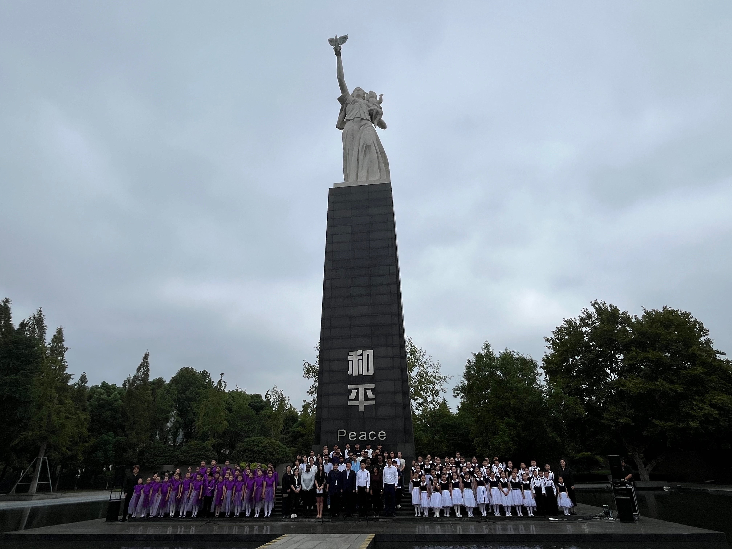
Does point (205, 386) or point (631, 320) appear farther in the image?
point (205, 386)

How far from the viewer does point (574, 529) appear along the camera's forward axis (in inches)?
339

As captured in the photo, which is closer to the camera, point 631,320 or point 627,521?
point 627,521

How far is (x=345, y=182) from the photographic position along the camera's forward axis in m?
18.9

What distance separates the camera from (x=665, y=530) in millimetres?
8203

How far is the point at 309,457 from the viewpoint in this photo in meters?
11.7

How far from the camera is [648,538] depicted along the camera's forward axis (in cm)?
801

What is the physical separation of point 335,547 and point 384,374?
799 cm

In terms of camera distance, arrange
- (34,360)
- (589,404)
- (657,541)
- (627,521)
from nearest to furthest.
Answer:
(657,541) < (627,521) < (34,360) < (589,404)

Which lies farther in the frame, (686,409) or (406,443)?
(686,409)

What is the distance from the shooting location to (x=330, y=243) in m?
17.4

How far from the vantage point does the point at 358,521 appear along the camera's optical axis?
1038cm

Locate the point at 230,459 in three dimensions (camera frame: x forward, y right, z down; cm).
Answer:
(2883, -844, 1146)

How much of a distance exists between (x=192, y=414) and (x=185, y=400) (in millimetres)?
1919

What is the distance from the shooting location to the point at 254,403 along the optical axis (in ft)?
164

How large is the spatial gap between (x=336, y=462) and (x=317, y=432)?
10.0 ft

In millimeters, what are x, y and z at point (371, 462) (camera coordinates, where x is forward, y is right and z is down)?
(11492, 137, 4649)

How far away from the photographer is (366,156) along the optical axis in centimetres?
1931

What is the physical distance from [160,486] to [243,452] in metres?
14.9

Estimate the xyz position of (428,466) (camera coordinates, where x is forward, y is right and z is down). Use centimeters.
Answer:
(1149, 156, 475)

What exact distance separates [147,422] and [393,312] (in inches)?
1123

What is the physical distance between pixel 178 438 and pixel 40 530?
135 feet

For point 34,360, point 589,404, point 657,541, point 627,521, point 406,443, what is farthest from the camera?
point 589,404
